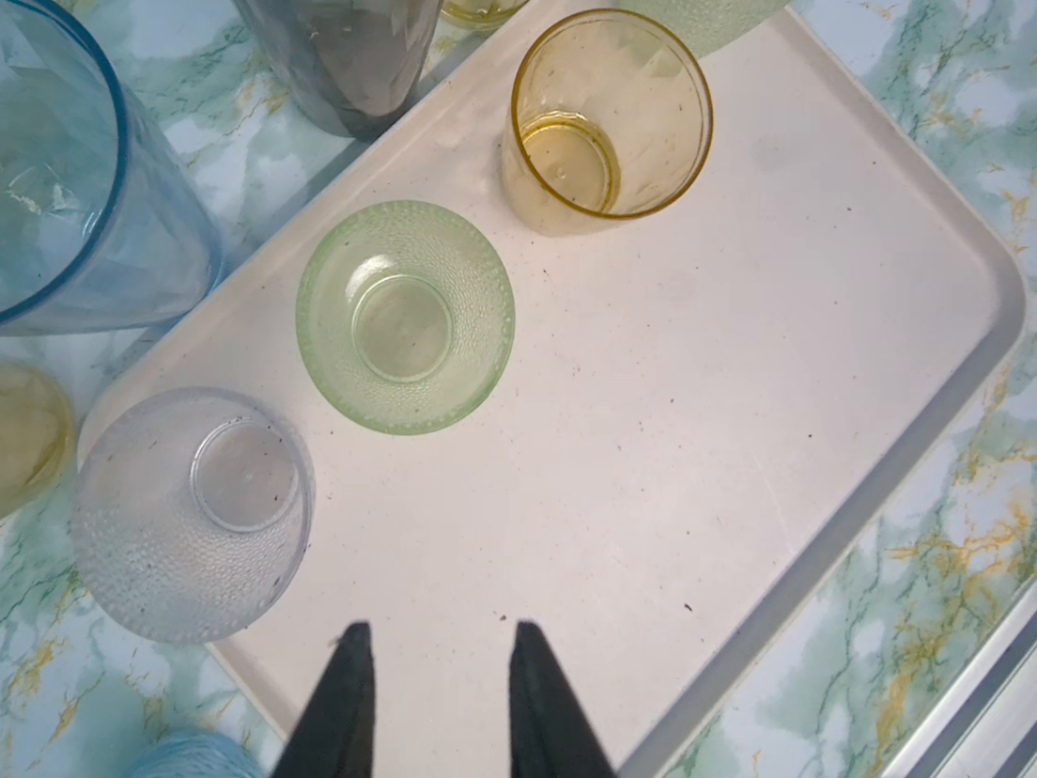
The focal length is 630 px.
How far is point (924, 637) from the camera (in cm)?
29.3
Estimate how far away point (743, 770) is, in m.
0.280
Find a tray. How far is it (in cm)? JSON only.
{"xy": [752, 348], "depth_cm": 29.9}
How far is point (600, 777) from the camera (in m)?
0.062
